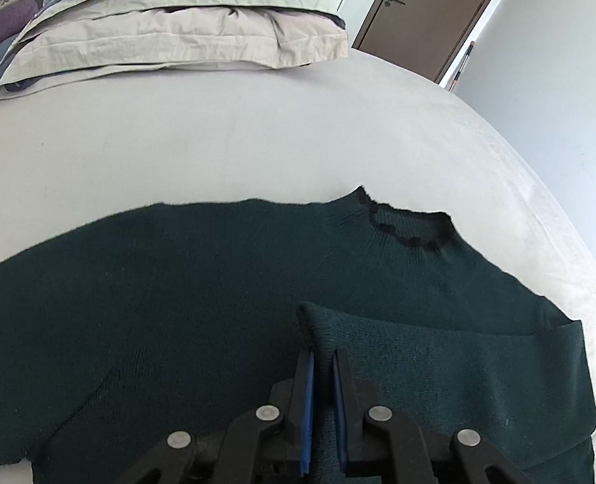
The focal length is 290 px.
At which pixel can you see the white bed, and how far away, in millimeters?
[225,142], 274 millimeters

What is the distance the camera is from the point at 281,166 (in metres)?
0.270

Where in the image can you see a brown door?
[433, 5]

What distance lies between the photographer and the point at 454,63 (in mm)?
1947

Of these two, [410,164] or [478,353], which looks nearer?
[478,353]

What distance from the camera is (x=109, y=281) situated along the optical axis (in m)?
0.136

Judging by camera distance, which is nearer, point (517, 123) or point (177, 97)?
point (177, 97)

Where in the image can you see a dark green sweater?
(177,312)

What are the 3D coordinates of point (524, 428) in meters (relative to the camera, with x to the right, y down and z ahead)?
(0.181, 0.143, 0.140)

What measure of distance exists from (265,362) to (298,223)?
0.104 meters

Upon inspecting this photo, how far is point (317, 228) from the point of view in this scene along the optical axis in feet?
0.686

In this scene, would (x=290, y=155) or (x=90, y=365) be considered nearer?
(x=90, y=365)

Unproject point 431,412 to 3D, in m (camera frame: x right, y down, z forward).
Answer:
(0.078, 0.099, 0.135)

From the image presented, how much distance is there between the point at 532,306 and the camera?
235mm

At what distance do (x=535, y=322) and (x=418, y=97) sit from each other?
2.237 ft

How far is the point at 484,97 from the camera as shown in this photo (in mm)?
1677

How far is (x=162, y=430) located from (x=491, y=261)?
34.3cm

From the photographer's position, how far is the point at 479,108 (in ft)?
5.666

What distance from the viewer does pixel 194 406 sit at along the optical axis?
0.110 metres

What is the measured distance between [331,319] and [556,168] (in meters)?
1.743
